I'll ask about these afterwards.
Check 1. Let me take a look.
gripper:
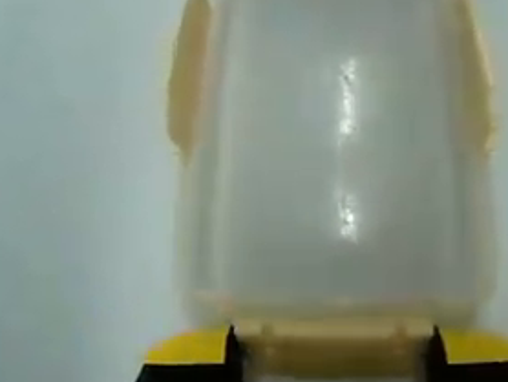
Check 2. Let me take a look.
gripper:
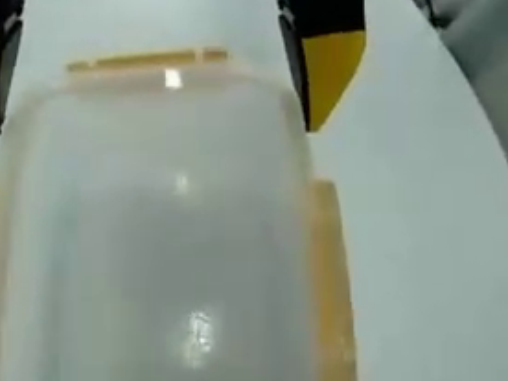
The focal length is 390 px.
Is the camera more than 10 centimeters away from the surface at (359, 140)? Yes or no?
Yes.

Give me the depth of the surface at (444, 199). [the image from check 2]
~21.5 centimeters.

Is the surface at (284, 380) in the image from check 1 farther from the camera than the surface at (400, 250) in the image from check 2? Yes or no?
No.

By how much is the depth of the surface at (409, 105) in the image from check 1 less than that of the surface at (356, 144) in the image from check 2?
8.7 centimeters.

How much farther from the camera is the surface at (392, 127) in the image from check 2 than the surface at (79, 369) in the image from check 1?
8.6 centimeters.

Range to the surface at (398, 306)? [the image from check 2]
~18.0 centimeters.

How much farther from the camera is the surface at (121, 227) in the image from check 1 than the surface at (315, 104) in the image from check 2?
2.2 centimeters.

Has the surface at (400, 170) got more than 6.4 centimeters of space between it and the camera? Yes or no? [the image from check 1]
Yes.

